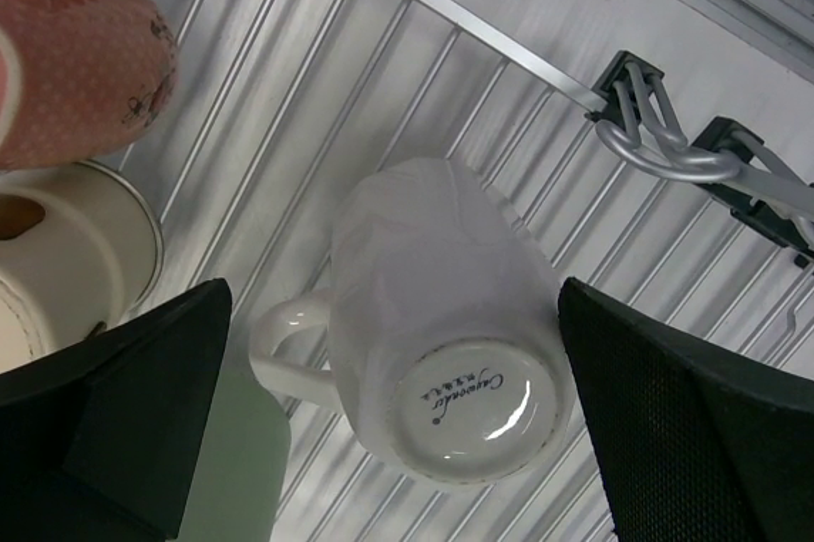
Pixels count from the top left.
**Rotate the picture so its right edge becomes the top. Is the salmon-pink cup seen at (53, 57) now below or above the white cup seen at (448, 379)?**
Below

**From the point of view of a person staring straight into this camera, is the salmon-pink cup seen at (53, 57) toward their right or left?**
Right

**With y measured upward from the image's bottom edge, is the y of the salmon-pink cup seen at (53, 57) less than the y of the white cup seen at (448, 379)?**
No

